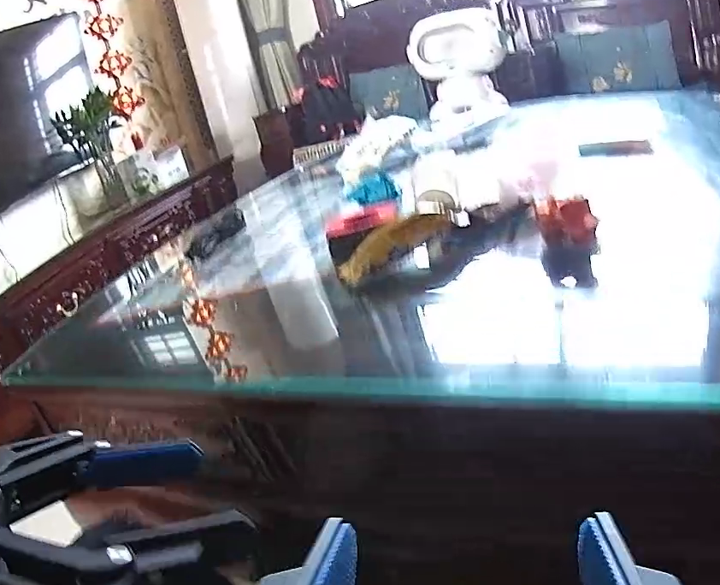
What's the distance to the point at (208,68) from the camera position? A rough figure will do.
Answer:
2.7 m
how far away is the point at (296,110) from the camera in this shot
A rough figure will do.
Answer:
2.4 m
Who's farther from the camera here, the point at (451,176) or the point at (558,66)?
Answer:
the point at (558,66)
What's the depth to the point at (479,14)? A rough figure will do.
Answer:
1.2 m
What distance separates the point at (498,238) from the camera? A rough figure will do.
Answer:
0.4 m
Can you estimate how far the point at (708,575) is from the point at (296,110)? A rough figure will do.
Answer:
2.5 m
